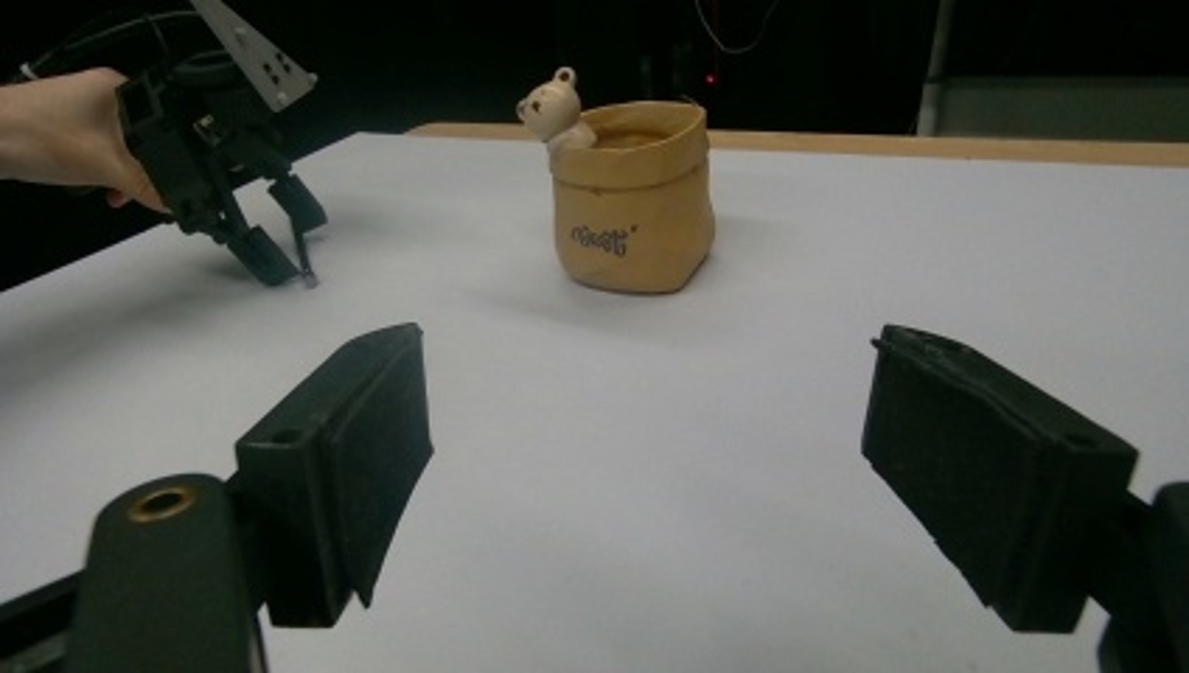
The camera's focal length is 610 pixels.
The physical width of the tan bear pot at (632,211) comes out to 2.9 inches.
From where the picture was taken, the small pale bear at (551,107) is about 10.8 inches away.
